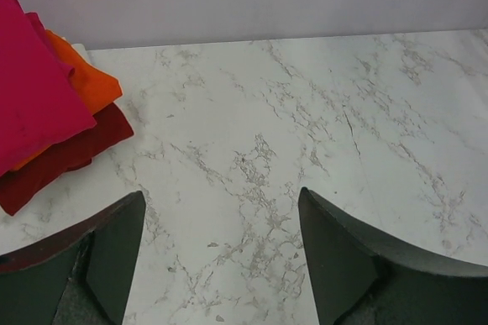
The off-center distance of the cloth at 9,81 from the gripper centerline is 10 in to the left.
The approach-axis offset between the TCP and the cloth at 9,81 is 9 in.
